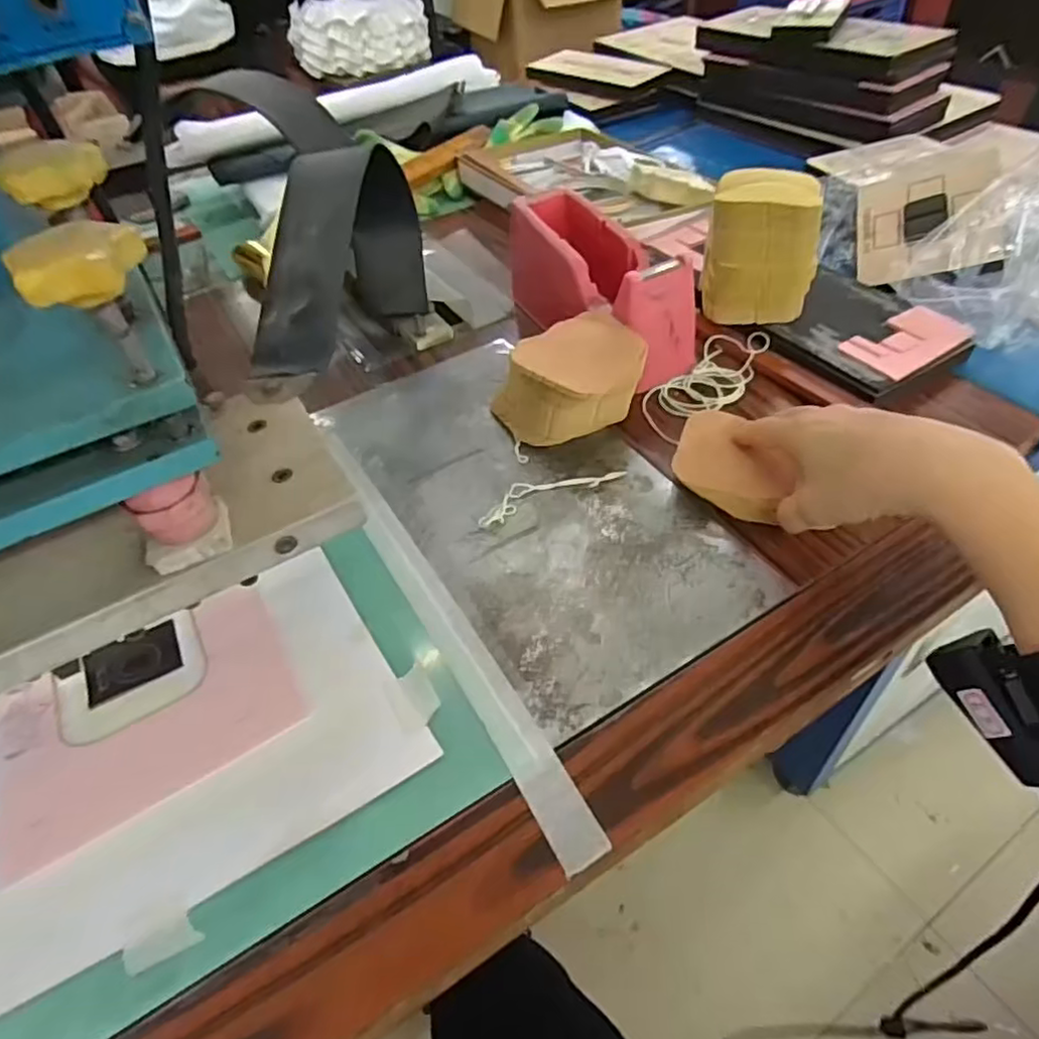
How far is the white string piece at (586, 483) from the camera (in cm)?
46.4
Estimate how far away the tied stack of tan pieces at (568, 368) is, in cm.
49.7
